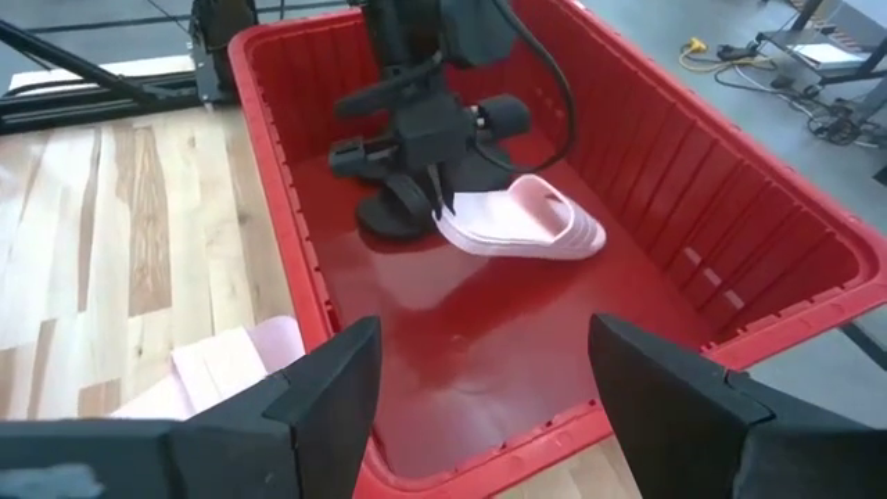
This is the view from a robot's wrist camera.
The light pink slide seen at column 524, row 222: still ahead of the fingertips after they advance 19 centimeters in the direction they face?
yes
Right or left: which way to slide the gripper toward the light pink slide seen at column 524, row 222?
right
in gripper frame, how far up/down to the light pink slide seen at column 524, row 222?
down by 9.7 centimeters
